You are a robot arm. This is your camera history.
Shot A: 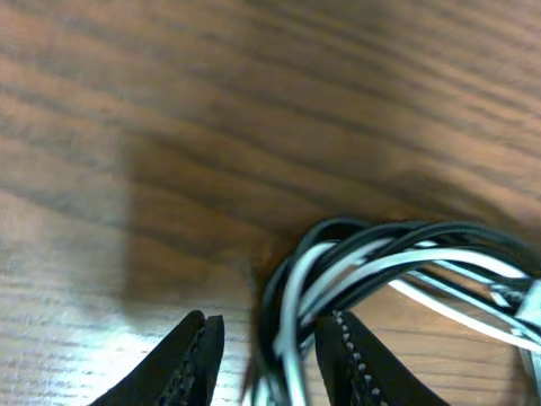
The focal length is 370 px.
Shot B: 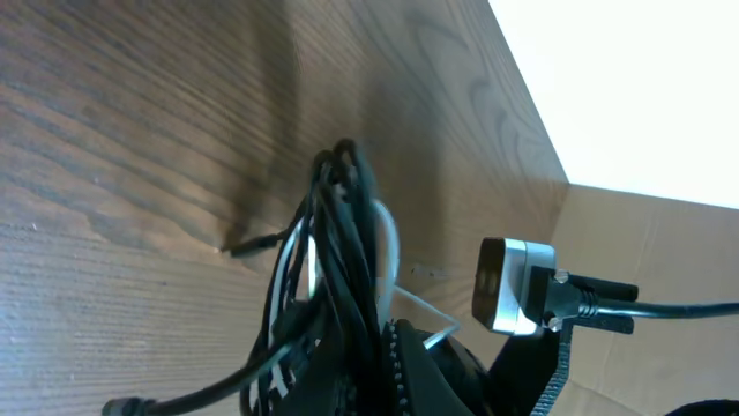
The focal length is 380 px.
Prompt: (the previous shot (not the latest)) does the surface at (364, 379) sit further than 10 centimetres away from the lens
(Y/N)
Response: N.

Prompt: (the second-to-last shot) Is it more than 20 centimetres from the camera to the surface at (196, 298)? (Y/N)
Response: N.

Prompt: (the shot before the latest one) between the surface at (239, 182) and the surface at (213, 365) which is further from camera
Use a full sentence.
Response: Of the surface at (239, 182) and the surface at (213, 365), the one with the larger depth is the surface at (239, 182).

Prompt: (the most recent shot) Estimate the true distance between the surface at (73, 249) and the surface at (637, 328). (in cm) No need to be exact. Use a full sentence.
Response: The real-world distance between the surface at (73, 249) and the surface at (637, 328) is approximately 88 centimetres.

